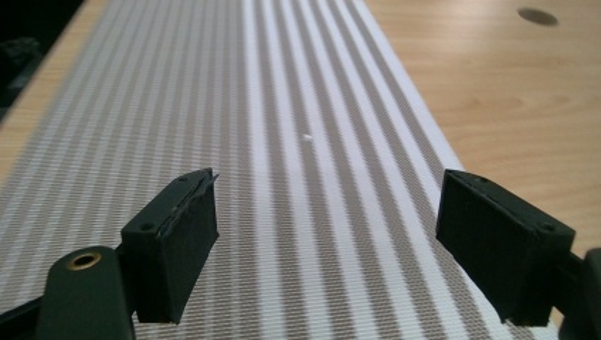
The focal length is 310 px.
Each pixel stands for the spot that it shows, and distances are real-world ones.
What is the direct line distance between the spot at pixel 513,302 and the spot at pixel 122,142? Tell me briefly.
231 millimeters or so.
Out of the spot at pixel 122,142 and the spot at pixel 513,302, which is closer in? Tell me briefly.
Looks like the spot at pixel 513,302.
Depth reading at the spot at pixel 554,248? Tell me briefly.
Close to 63 millimeters.
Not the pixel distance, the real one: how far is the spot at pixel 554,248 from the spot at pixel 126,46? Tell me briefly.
approx 337 millimeters
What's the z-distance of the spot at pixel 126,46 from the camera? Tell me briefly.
286 millimeters from the camera.
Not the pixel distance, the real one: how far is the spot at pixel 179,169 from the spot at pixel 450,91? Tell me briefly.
Looks like 241 millimeters.
